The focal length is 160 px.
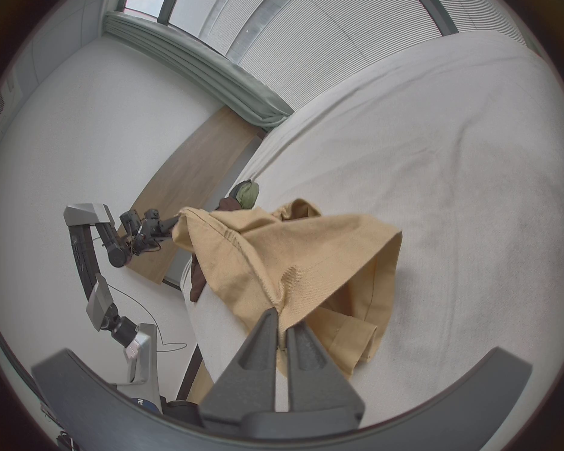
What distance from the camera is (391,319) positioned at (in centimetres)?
10.6

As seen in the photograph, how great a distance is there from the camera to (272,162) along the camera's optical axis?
646mm

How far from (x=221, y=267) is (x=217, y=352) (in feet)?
0.693

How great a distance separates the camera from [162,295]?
2.729 ft

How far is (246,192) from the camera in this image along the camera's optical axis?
56.2 cm

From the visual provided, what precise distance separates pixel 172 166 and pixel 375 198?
3.784 feet

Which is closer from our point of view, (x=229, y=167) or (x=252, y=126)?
(x=229, y=167)

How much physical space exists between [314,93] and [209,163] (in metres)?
0.941

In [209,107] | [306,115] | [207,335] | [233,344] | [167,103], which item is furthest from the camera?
[209,107]

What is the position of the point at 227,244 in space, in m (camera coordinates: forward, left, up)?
(0.213, 0.077, -0.027)

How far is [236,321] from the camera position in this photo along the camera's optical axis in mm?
259

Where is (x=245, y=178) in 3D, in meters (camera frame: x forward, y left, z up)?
(0.854, 0.207, 0.267)

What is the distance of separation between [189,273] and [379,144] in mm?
941

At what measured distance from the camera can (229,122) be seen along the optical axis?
1126 millimetres

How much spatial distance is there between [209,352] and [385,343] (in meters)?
0.354

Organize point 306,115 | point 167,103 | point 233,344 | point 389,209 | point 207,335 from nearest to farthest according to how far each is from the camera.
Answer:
point 389,209
point 233,344
point 207,335
point 306,115
point 167,103

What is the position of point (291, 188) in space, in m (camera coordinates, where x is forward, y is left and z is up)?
(0.382, -0.024, 0.093)

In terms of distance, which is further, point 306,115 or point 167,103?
point 167,103

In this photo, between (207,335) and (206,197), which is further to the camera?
(206,197)

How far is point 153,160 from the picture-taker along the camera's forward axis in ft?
2.720

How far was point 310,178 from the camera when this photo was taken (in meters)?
0.339

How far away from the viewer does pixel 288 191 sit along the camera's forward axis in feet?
1.267

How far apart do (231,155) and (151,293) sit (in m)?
1.151
